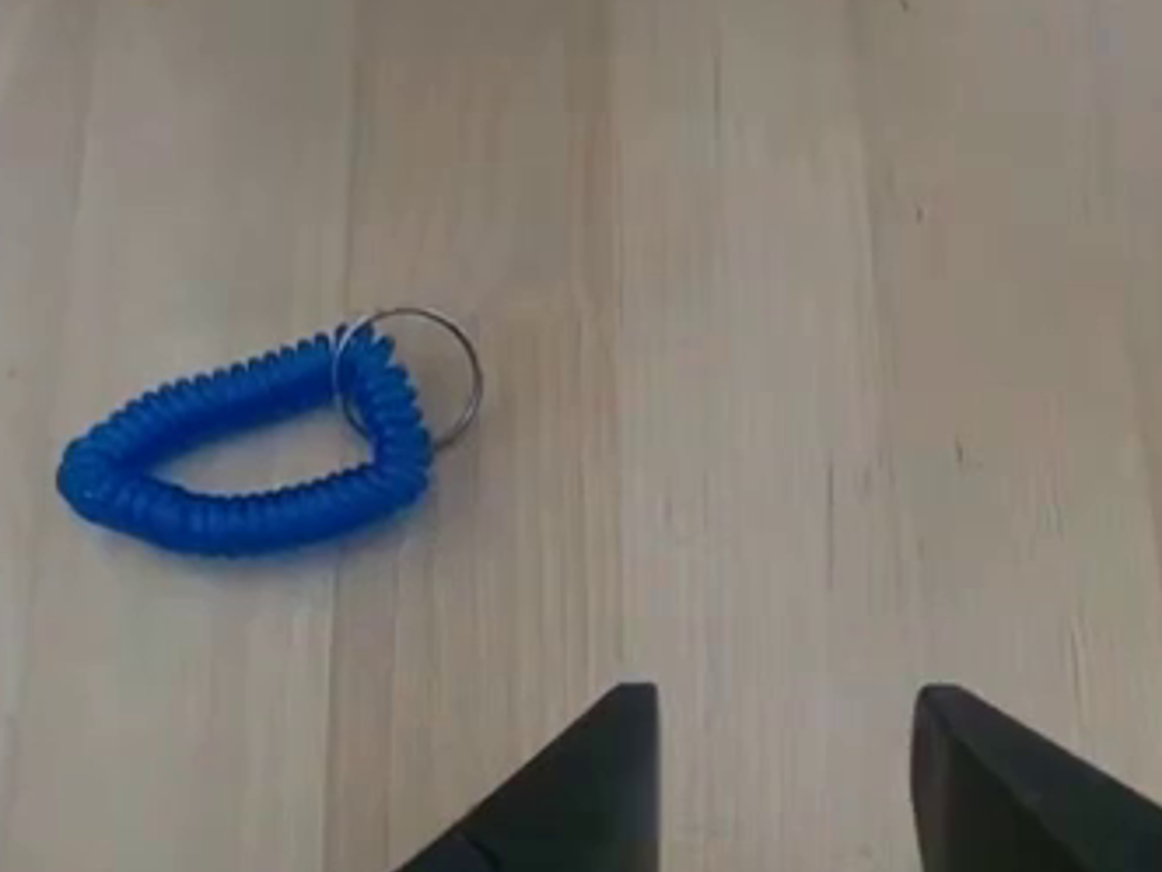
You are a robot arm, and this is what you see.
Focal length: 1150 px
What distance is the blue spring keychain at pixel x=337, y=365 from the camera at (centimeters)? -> 18.5 centimeters
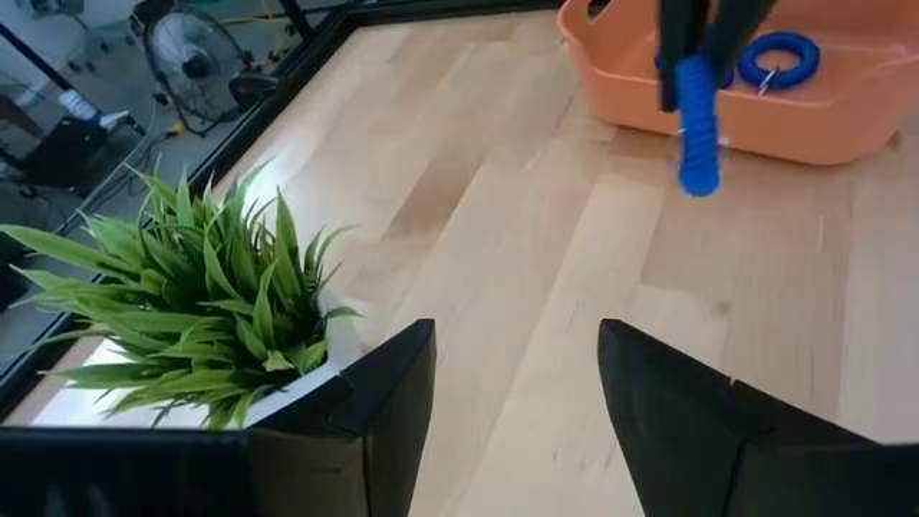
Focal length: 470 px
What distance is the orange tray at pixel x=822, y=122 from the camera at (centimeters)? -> 24.0 centimeters
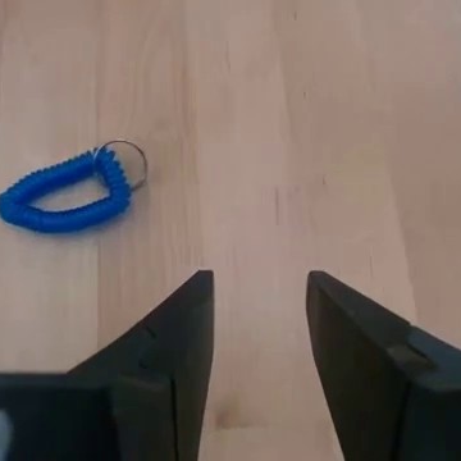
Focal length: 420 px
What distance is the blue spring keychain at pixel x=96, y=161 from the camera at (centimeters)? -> 18.7 centimeters
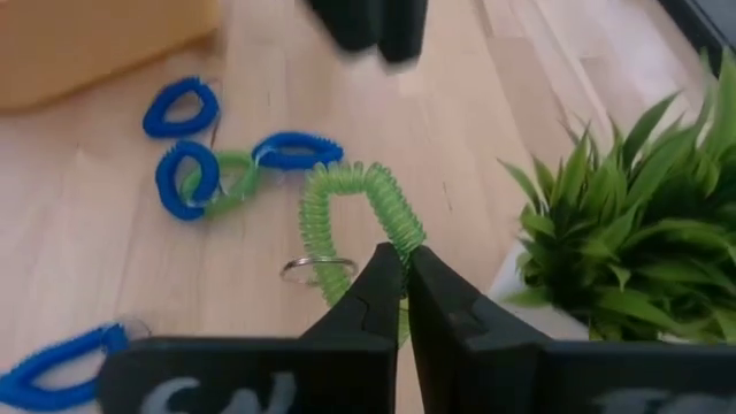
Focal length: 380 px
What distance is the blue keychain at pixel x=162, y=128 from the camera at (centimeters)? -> 25.8 centimeters
